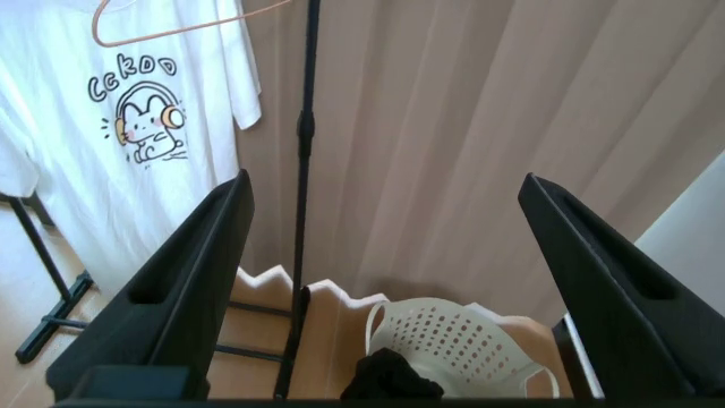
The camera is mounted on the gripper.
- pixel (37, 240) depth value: 102 centimetres
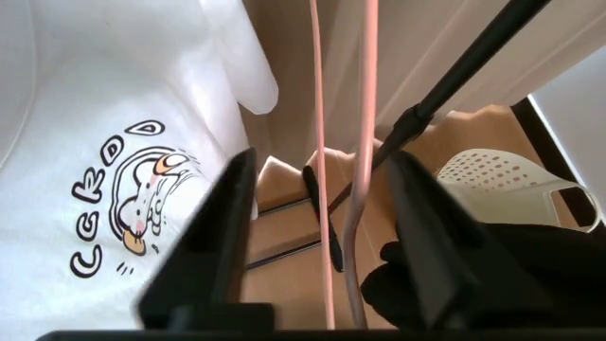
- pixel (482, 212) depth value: 115 centimetres
